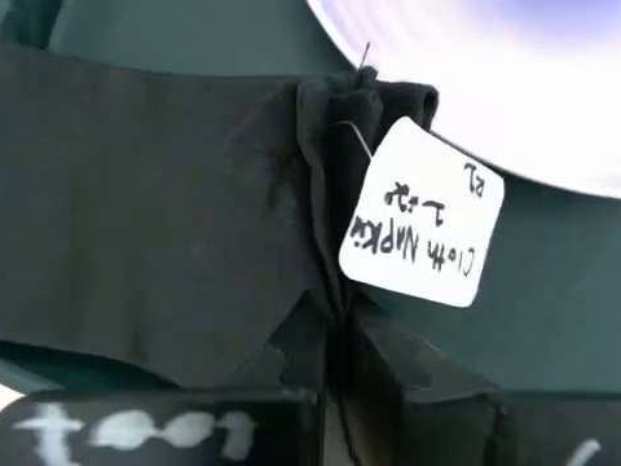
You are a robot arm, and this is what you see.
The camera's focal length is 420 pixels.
distance camera the spot at pixel [527, 317] -> ~6.6 in
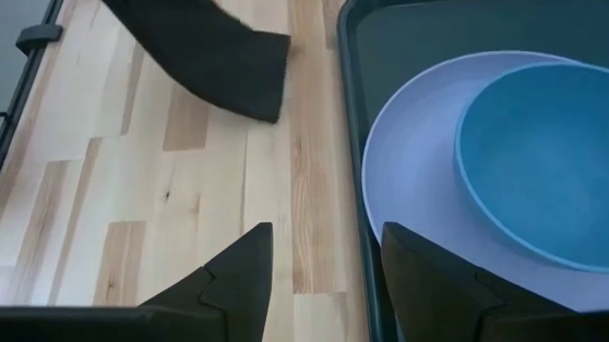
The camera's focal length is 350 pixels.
distance camera the spot at pixel [465, 59] -> ~13.0 in
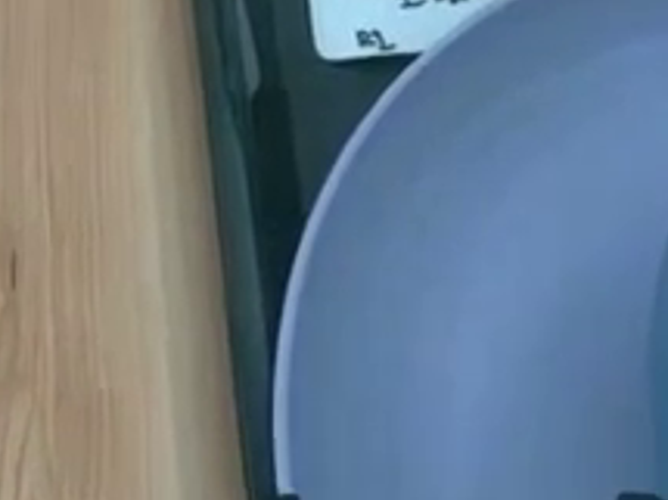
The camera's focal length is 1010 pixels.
distance camera the spot at pixel [560, 29] -> ~9.4 in
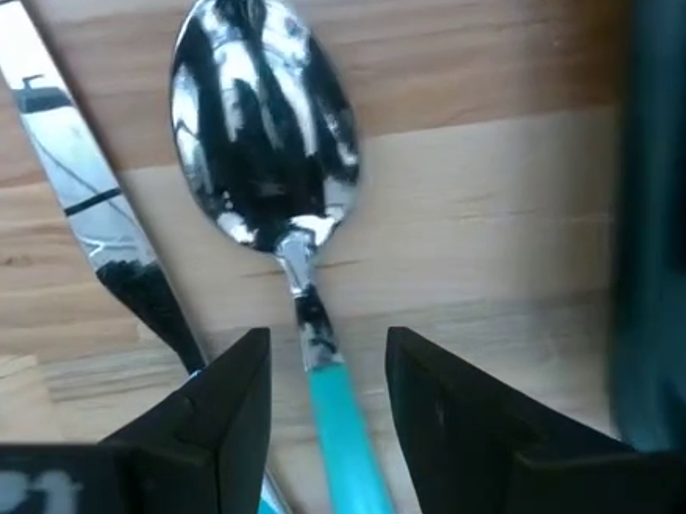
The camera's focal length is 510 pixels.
distance camera the spot at pixel [585, 46] -> ~4.7 in
